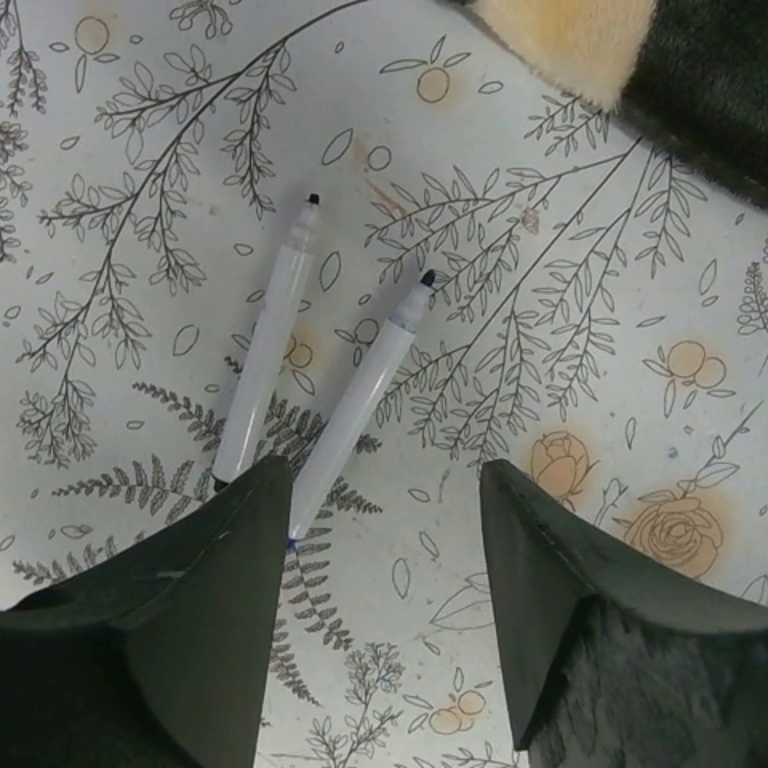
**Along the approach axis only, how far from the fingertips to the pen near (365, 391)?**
approximately 38 mm

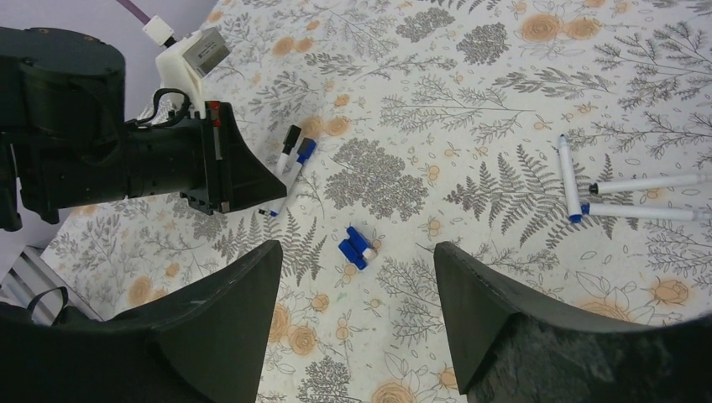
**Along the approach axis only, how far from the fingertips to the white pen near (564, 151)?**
approximately 163 mm

